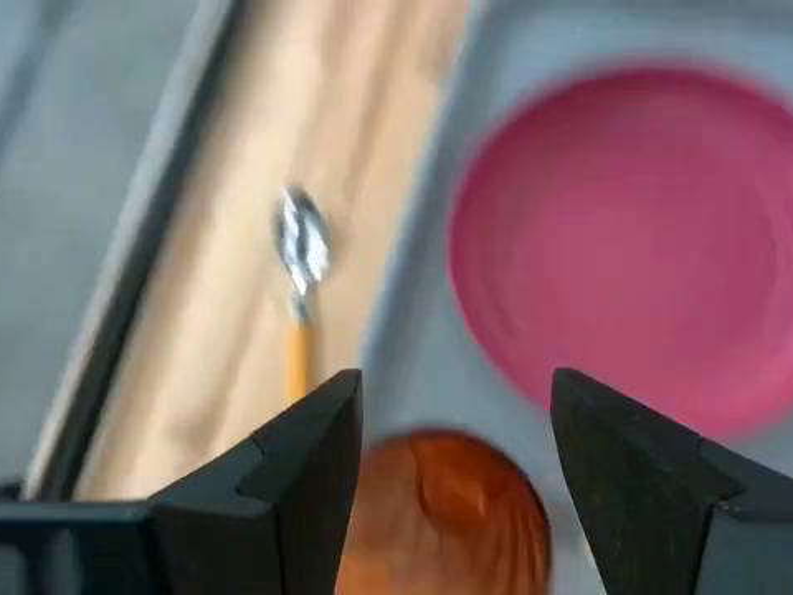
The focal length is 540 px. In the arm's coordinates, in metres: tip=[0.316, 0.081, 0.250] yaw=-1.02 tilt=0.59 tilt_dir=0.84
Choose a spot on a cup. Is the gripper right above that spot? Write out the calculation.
Cup: at (445, 498)
Where the gripper would land: (505, 412)
Error right in the image ≈ -0.042 m
Error up in the image ≈ -0.054 m
Image right, in the arm's axes = (cos(yaw), sin(yaw)) = (cos(-1.02), sin(-1.02)) = (0.523, -0.852)
Image up, in the arm's axes = (-sin(yaw), cos(yaw)) = (0.852, 0.523)
Move = error right · image right + error up · image up = -0.042 · (0.523, -0.852) + (-0.054) · (0.852, 0.523) = (-0.068, 0.008) m
Goal = tip + move = (0.316, 0.081) + (-0.068, 0.008) = (0.248, 0.089) m
Distance to move = √((-0.068)² + 0.008²) = 0.068 m
Lined up (within 0.02 m)? 0.068 ≥ 0.02, so no
